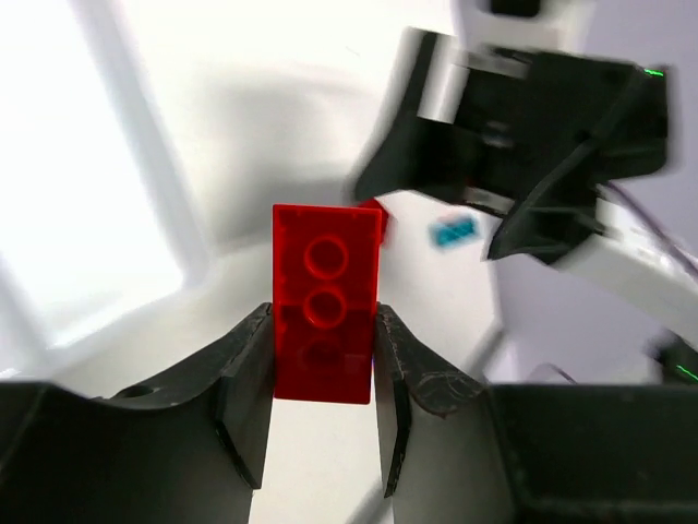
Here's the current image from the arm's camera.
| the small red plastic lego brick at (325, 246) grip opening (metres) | 0.033 |
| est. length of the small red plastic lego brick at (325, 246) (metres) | 0.062 |
